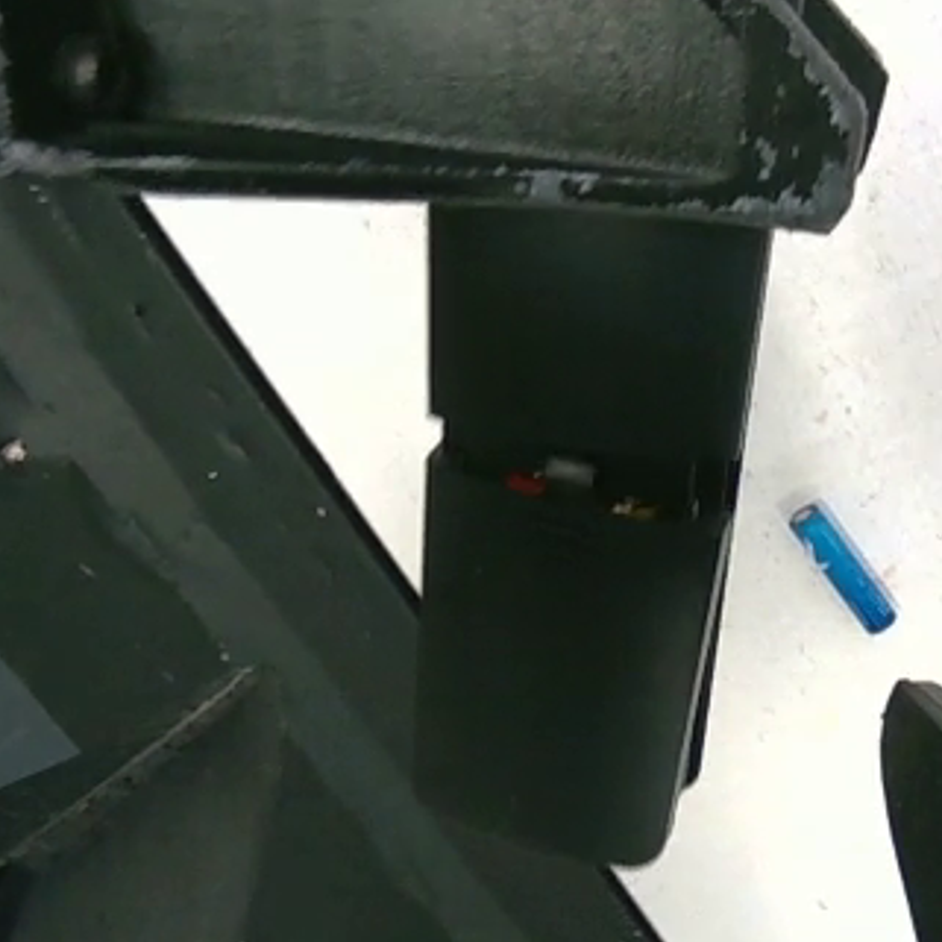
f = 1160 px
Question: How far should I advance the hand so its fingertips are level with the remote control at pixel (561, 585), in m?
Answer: 0.007 meters

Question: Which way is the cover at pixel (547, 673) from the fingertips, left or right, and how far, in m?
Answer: left: 0.004 meters

